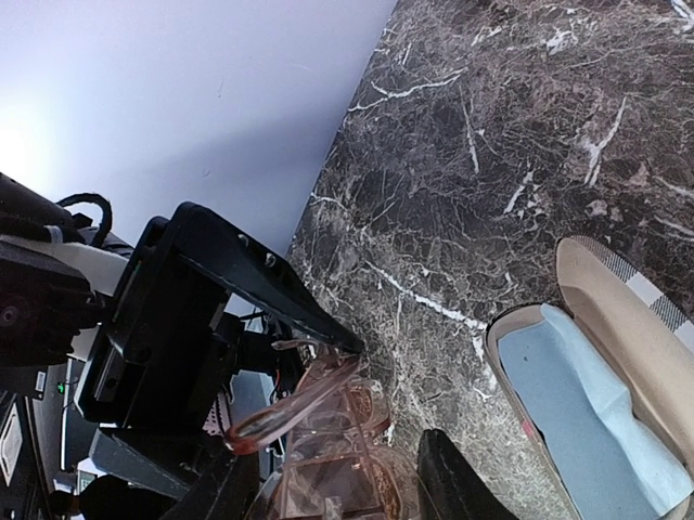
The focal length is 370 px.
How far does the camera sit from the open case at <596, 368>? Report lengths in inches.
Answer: 6.1 inches
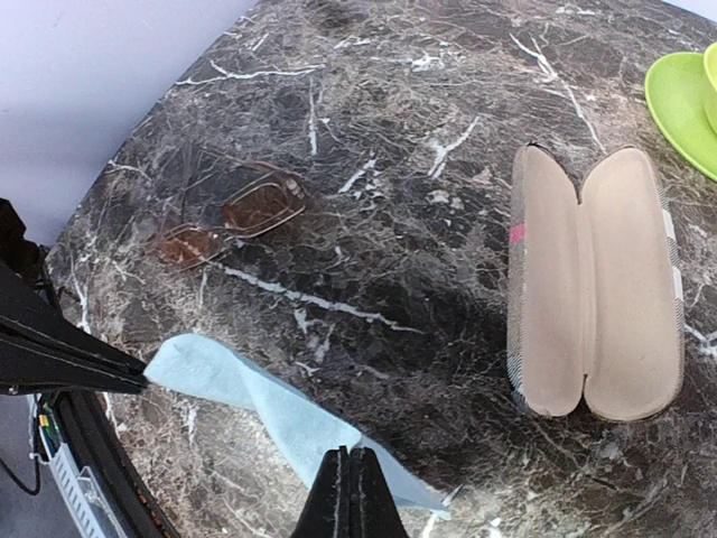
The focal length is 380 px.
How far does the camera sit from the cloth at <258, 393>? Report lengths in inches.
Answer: 4.1 inches
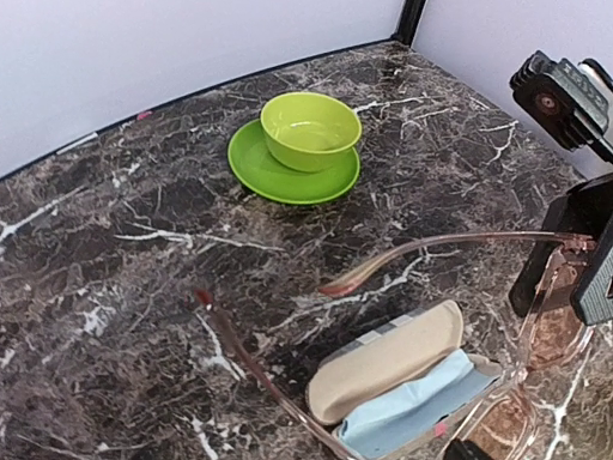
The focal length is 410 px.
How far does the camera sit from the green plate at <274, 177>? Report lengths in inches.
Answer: 17.8 inches
